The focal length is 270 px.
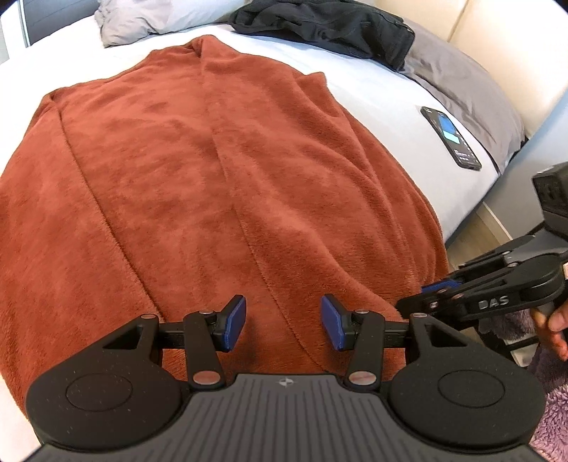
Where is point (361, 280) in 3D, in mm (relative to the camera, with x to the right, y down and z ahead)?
(57, 32, 190)

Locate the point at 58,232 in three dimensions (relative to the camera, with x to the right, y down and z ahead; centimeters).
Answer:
(-18.2, -0.4, 15.6)

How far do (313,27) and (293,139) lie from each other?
0.409m

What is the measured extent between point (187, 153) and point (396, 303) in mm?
226

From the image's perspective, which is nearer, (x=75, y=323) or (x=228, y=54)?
(x=75, y=323)

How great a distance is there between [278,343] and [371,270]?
88 millimetres

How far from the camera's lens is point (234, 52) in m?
0.334

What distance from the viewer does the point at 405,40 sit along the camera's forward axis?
0.407 metres

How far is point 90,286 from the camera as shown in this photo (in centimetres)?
14.5

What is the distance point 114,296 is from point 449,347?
18.1 cm

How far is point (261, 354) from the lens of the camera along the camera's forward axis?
0.159m

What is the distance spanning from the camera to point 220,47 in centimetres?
33.3

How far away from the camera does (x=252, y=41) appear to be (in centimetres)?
47.0

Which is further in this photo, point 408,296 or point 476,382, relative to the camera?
point 408,296

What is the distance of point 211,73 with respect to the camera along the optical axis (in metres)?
0.287

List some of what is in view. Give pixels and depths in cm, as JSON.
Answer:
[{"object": "black smartphone", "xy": [451, 137], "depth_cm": 38.5}, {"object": "dark crumpled garment", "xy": [327, 25], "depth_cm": 44.3}, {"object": "large rust-orange fleece garment", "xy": [220, 185], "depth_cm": 21.9}, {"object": "grey pillow", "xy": [458, 82], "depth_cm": 45.0}, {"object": "white bed", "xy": [390, 106], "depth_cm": 40.0}]

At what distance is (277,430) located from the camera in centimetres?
4.4

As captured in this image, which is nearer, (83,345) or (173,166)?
(83,345)
